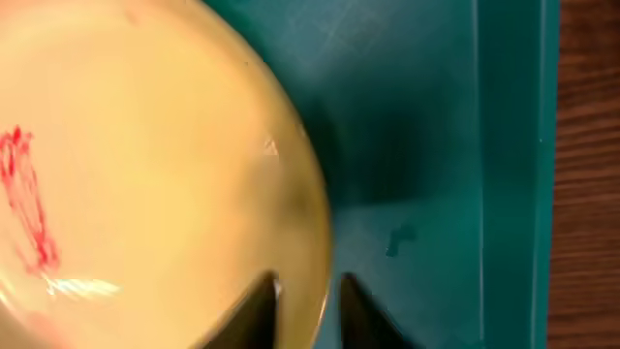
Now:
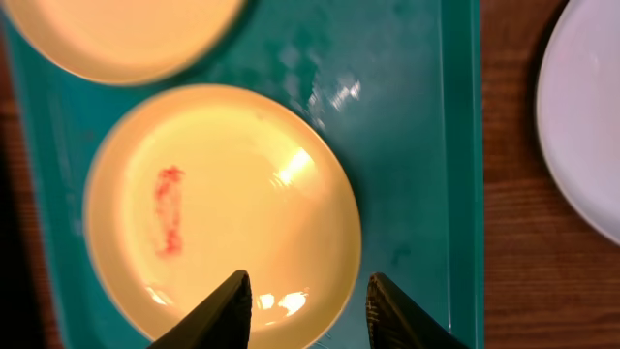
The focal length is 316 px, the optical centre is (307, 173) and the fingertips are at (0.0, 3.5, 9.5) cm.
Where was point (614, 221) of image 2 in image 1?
out of view
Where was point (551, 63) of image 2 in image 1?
out of view
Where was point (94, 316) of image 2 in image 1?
out of view
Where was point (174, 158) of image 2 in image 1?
[15, 115]
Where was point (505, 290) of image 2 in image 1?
[573, 285]
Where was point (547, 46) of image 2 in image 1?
out of view
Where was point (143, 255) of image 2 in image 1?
[10, 274]
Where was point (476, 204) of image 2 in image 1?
[540, 146]
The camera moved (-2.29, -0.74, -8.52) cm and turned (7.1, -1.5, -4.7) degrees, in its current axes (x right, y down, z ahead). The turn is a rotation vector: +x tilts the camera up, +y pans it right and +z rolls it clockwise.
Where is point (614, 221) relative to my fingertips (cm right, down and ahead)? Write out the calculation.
Same point in image 1: out of view, so can't triangulate
Estimated depth ≈ 17.6 cm
Right of the camera ≈ 17.4 cm
Down from the camera ≈ 2.7 cm
Offset = (right, down, depth) − fingertips = (17.4, 2.7, 17.6) − (0.0, 3.5, 9.5) = (17.4, -0.8, 8.1) cm
Between the fingers? no
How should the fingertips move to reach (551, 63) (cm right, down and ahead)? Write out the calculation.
Same point in image 1: out of view, so can't triangulate
Estimated depth ≈ 16.3 cm
Right of the camera ≈ 12.8 cm
Down from the camera ≈ -5.8 cm
Offset = (right, down, depth) − fingertips = (12.8, -5.8, 16.3) − (0.0, 3.5, 9.5) = (12.8, -9.3, 6.8) cm
Between the fingers? no
